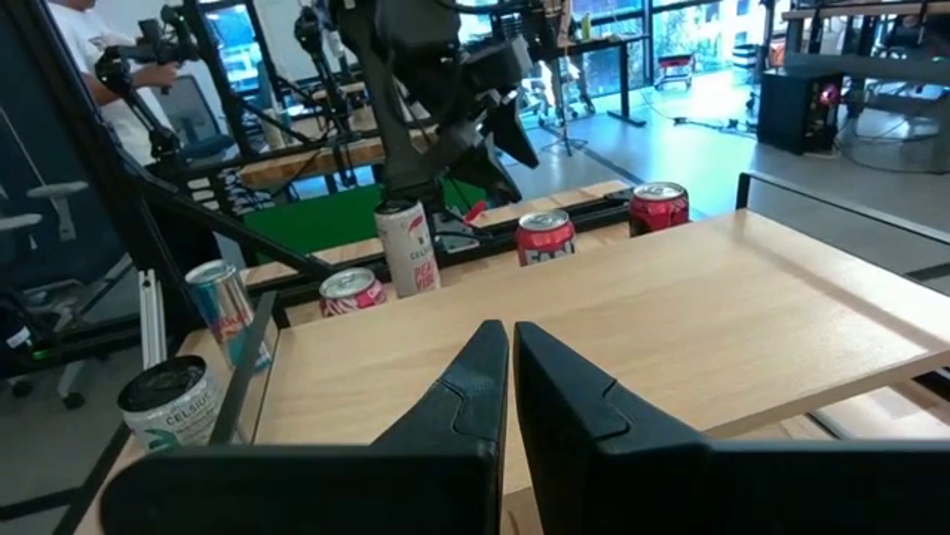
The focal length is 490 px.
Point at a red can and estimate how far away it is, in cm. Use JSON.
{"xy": [545, 228], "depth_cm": 52.3}
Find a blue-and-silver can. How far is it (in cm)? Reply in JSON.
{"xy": [218, 292], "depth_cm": 54.0}
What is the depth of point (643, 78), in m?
4.868
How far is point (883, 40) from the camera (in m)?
3.020
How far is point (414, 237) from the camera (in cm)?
55.3
